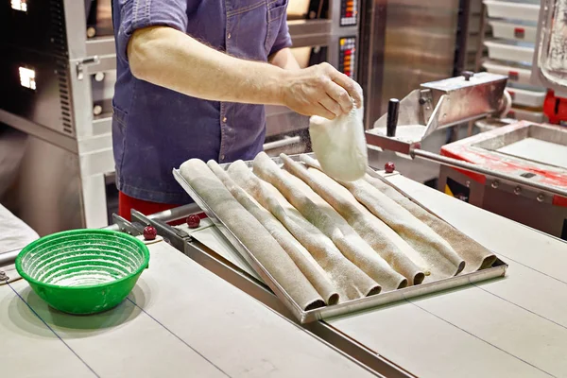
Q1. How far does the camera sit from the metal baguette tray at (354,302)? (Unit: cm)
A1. 188.0 centimeters.

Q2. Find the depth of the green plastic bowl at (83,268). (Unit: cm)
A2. 195.3 centimeters.

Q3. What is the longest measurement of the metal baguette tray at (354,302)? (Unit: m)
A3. 0.667 meters.

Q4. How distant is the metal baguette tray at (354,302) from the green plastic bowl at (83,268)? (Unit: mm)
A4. 536 millimeters.

